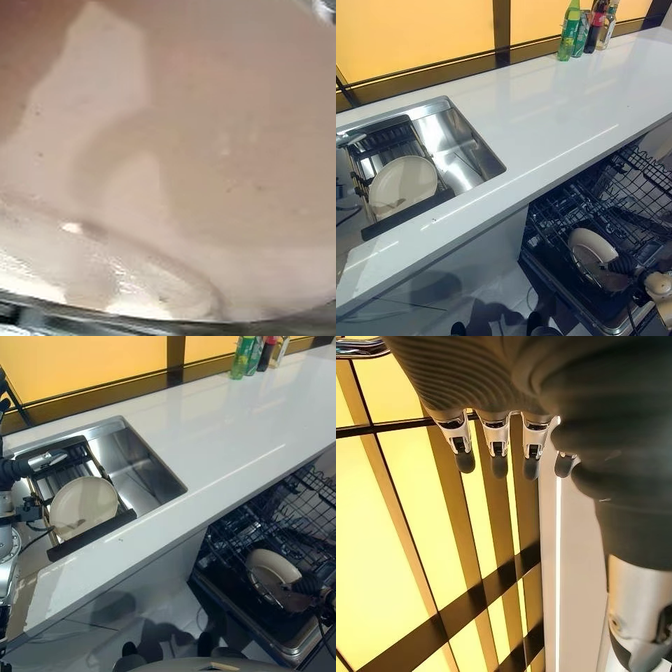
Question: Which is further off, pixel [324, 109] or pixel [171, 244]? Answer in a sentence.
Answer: When pixel [324, 109] and pixel [171, 244] are compared by camera distance, the farther is pixel [171, 244].

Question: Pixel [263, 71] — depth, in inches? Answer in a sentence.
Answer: Seen from the camera, pixel [263, 71] lies at a depth of 4.1in.

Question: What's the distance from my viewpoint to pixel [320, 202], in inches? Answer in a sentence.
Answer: Looking through the camera, pixel [320, 202] is about 5.7in away.

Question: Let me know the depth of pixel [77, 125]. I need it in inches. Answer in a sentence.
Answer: The distance from the camera to pixel [77, 125] is 4.8in.

